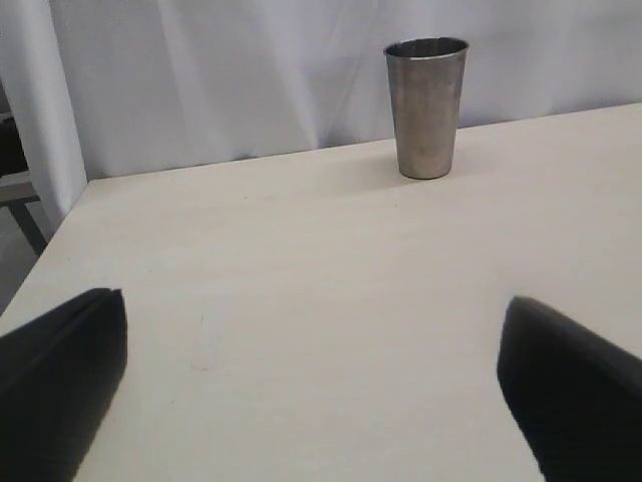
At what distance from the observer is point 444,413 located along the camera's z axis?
11.89 inches

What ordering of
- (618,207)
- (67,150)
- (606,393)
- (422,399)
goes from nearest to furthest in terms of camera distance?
1. (606,393)
2. (422,399)
3. (618,207)
4. (67,150)

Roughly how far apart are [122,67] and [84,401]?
58.1 cm

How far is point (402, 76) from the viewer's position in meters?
0.502

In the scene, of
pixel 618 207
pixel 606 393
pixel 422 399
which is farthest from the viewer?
pixel 618 207

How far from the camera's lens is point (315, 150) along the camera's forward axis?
0.676 metres

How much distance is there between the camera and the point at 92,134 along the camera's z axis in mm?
635

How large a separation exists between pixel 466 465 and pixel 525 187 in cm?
33.1

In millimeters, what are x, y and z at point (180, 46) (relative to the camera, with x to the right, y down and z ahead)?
(-164, -203, 588)

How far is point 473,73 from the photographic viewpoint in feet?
2.136

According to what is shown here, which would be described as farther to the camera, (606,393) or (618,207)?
(618,207)

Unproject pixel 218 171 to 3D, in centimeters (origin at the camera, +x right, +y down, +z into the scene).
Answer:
(-13.3, -6.3, 65.1)

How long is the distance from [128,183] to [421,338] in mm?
460

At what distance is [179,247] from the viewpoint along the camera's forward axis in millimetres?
501

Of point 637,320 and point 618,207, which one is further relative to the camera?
point 618,207

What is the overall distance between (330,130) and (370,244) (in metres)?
0.254

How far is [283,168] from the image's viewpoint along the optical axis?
63.7cm

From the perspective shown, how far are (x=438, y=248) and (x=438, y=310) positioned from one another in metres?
0.083

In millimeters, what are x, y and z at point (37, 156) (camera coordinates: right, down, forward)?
(-326, -72, 577)

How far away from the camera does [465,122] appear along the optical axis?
685 mm

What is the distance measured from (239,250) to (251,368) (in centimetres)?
15.5

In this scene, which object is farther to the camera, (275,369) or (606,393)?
(275,369)

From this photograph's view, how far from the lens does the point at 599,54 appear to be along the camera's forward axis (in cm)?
65.5
